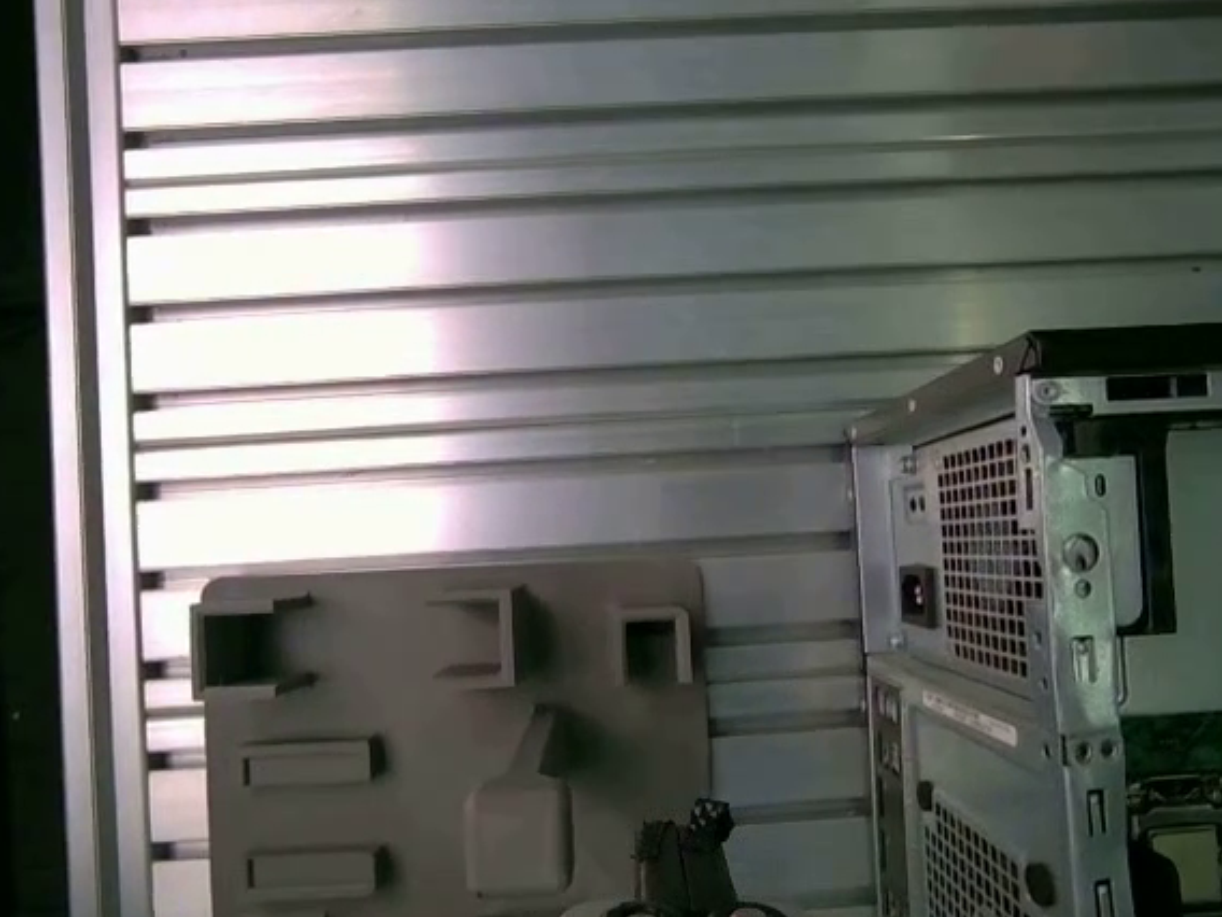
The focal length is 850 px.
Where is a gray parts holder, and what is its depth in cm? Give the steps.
Location: (442, 750)
Opposite edges: (210, 804), (709, 783)
Size in pixels = √((709 - 210)² + (804 - 783)²) = 499 px
Real size ≈ 21.6 cm
Depth = focal length × real size / size in pixels = 850 × 21.6 / 499 = 36.8 cm
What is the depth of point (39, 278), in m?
1.19
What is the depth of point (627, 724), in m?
0.37
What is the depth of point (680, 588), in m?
0.38
